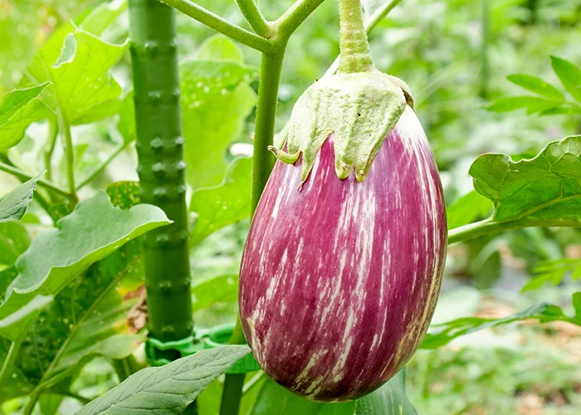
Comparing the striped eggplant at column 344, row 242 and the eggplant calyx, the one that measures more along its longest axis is the striped eggplant.
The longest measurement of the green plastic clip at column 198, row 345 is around 0.054m.
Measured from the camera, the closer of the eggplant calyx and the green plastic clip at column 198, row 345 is the eggplant calyx.
